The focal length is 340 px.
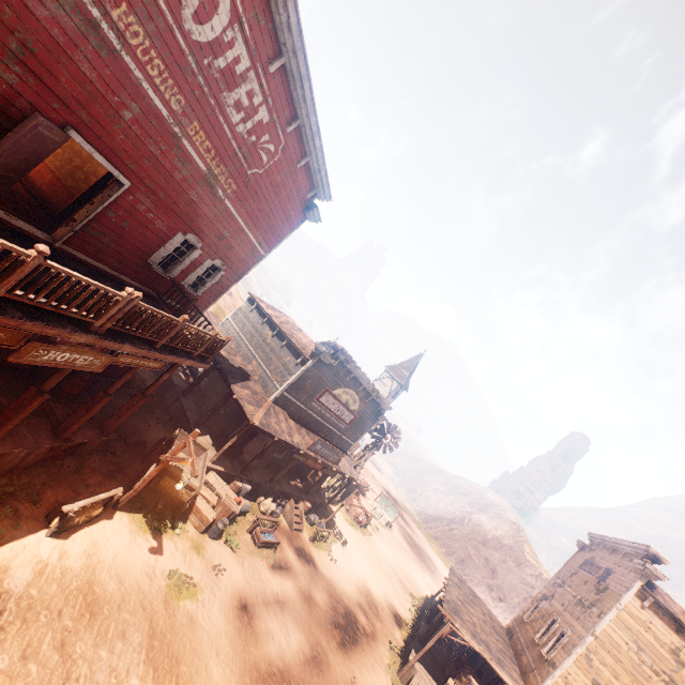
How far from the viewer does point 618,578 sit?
54.7 feet

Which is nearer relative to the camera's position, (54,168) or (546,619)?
(54,168)

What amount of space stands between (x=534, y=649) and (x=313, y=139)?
26080mm

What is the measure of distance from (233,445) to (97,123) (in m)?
14.3

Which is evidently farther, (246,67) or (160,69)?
(246,67)

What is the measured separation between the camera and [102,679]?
7.07 metres

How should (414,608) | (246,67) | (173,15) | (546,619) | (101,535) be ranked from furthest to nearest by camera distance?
(414,608), (546,619), (101,535), (246,67), (173,15)

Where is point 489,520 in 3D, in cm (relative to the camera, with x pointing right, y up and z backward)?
(2801, -3392, -6519)

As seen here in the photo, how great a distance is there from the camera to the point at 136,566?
964 centimetres

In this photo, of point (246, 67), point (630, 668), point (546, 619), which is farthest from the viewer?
point (546, 619)

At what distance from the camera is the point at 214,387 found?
1992 cm

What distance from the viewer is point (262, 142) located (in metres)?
10.6

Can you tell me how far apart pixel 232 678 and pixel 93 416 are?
344 inches

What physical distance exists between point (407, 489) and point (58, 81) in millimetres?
82034

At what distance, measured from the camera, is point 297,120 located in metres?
10.8

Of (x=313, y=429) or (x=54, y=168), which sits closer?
(x=54, y=168)

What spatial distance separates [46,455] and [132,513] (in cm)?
307

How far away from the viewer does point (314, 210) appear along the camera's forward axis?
15.0 m

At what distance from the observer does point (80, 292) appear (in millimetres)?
7664

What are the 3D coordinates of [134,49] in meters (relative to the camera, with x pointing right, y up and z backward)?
(-4.01, 5.64, -6.60)

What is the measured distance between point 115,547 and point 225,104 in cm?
1230

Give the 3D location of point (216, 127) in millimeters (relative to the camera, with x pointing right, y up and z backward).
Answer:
(-3333, 5688, -9078)

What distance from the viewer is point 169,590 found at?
9.91 meters
